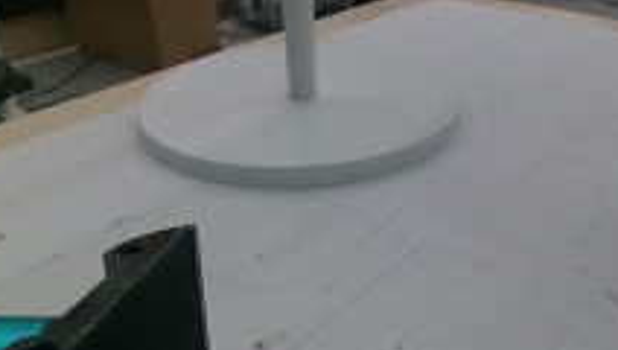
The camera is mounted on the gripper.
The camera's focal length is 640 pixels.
From the lens, the spot at 424,298 is about ten inches away.
From the lens, the spot at 569,112 is about sixteen inches away.
The camera depth at the spot at 415,313 is ten inches.
Out of the spot at 392,164 and the spot at 596,261, closest to the camera is the spot at 596,261.
In this image, the depth of the spot at 301,112 is roughly sixteen inches.
Along the camera's viewing axis, the spot at 418,170 is fourteen inches out.
